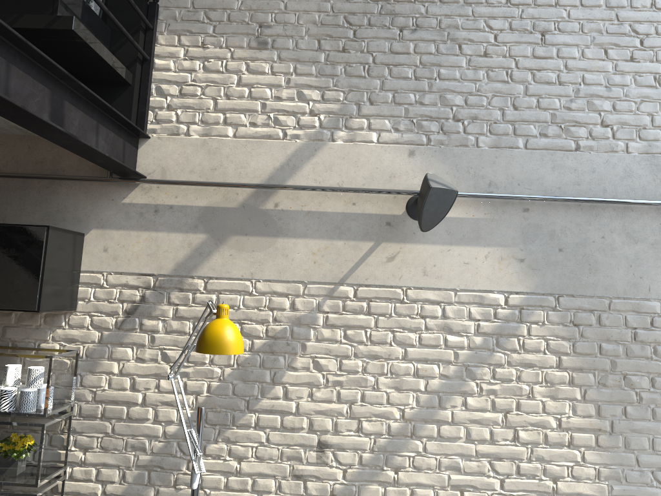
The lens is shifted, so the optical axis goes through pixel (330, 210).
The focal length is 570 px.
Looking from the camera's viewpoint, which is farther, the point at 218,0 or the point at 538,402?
the point at 218,0

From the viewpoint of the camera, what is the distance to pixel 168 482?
297cm

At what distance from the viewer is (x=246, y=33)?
3.31 meters

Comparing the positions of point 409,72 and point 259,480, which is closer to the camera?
point 259,480

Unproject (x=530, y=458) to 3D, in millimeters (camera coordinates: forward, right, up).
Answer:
(2927, 1027, -1270)

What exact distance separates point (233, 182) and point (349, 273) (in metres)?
0.81

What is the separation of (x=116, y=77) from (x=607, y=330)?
2925 millimetres

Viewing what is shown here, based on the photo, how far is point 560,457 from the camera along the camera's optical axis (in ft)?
9.59

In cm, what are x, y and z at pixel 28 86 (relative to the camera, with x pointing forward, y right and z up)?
(213, -113, 46)

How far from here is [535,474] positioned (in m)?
2.91

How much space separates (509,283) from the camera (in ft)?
10.0

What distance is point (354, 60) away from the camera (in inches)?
128

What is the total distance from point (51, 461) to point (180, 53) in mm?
2316

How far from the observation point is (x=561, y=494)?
2.90m

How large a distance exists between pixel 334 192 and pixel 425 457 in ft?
4.81

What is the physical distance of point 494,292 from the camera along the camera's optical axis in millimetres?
3054

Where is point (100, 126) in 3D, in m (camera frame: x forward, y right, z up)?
(2.74, -1.11, 0.40)

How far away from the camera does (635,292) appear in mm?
3026

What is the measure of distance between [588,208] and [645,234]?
0.33 meters

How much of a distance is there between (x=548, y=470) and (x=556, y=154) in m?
1.66
